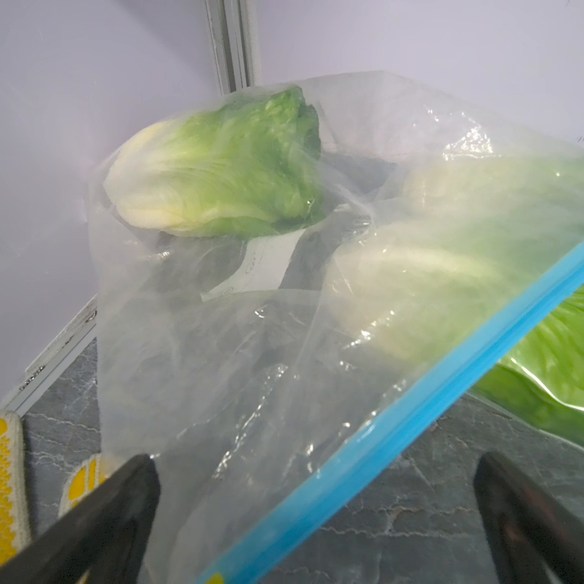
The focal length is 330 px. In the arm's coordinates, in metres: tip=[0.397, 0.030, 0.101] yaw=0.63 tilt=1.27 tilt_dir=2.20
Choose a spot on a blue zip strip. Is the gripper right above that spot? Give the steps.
Blue zip strip: pixel (470, 354)
Spot straight below the gripper: (309, 542)
Offset right in the image ~ 0.053 m
Offset up in the image ~ 0.032 m
Image right, in the arm's axes = (cos(yaw), sin(yaw)) = (cos(0.63), sin(0.63)) = (0.808, 0.589)
Image up, in the arm's axes = (-sin(yaw), cos(yaw)) = (-0.589, 0.808)
Move = offset right * image right + offset up * image up = 0.053 * (0.808, 0.589) + 0.032 * (-0.589, 0.808) = (0.024, 0.057) m
Target = tip + move = (0.397, 0.030) + (0.024, 0.057) = (0.421, 0.087) m
Distance to move = sqrt(0.024**2 + 0.057**2) = 0.062 m
Lined up (within 0.02 m)? 0.062 >= 0.02, so no
